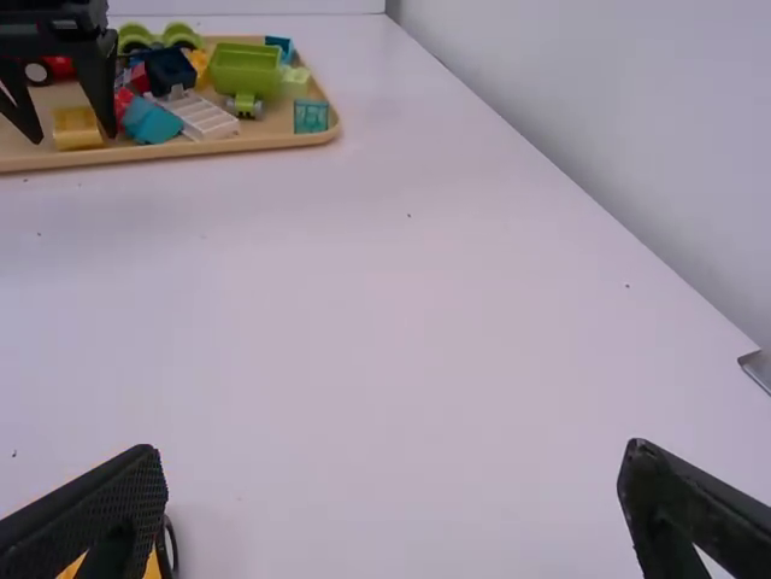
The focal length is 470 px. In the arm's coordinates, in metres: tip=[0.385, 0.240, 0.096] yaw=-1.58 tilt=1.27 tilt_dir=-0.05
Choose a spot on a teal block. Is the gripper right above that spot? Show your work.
Teal block: at (311, 113)
Spot straight below the gripper: below the picture
Error right in the picture ≈ -0.062 m
Error up in the picture ≈ 0.397 m
Picture right, in the arm's axes = (cos(yaw), sin(yaw)) = (cos(-1.58), sin(-1.58)) = (-0.009, -1.000)
Picture up, in the arm's axes = (-sin(yaw), cos(yaw)) = (1.000, -0.009)
Move = error right × picture right + error up × picture up = -0.062 × (-0.009, -1.000) + 0.397 × (1.000, -0.009) = (0.398, 0.058) m
Target = tip + move = (0.385, 0.240) + (0.398, 0.058) = (0.783, 0.298) m
Length of the move = √(0.398² + 0.058²) = 0.402 m
Lined up (within 0.02 m)? 0.402 ≥ 0.02, so no
